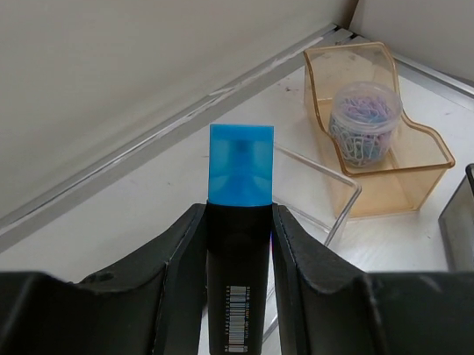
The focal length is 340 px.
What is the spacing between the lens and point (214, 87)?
1.401 ft

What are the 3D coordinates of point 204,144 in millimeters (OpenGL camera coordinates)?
(-33, 34, -354)

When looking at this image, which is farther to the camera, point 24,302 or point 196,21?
point 196,21

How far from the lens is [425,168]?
22.9 centimetres

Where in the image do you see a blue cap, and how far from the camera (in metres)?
[240,169], 0.136 metres

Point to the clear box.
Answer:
(328, 188)

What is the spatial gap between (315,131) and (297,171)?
54 millimetres

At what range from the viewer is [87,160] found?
1.203 feet

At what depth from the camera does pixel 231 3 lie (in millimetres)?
358

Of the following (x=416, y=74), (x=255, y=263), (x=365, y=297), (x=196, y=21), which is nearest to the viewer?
(x=365, y=297)

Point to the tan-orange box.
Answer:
[383, 194]

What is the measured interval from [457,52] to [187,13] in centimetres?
32.7

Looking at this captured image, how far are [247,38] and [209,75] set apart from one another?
0.066m

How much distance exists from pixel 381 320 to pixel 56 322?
1.33 inches

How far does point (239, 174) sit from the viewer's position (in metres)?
0.135

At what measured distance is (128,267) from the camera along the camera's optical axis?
0.083 m

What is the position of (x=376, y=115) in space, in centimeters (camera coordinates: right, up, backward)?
(11.9, 5.3, -28.5)

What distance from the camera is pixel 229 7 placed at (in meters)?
0.359

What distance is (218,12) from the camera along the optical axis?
354 millimetres

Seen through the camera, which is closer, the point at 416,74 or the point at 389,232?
the point at 389,232
